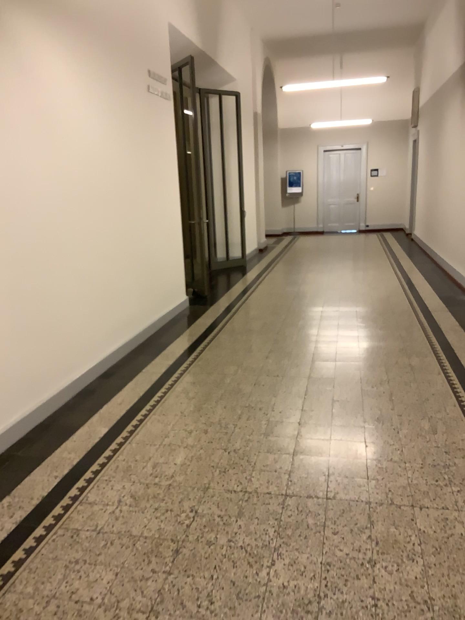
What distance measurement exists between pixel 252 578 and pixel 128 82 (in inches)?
175

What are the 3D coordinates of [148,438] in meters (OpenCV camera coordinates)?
(-0.52, 0.83, 3.21)

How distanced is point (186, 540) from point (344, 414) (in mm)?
1512

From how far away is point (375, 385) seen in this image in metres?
3.87

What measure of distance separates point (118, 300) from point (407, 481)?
3012 mm

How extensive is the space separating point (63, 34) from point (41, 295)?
1.94 m

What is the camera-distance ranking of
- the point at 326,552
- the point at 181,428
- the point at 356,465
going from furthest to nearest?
1. the point at 181,428
2. the point at 356,465
3. the point at 326,552

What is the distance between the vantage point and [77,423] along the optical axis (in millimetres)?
3436

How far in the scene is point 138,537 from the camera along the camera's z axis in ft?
7.56

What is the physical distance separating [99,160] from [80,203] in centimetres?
53

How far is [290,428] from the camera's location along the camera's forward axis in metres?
3.26

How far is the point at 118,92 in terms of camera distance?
475 cm

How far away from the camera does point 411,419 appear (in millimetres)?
3309

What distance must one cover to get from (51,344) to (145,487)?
1.44 m

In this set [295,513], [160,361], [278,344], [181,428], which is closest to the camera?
[295,513]

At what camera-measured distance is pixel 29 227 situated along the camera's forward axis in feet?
11.2

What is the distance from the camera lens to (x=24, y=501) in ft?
8.54

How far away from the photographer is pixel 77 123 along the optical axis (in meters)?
4.03

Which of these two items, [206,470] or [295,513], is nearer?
[295,513]

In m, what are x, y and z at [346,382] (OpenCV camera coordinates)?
(0.87, 0.60, 3.94)

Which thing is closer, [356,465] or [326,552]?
[326,552]

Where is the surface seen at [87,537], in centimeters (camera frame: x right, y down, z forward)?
(-64, 104, 232)
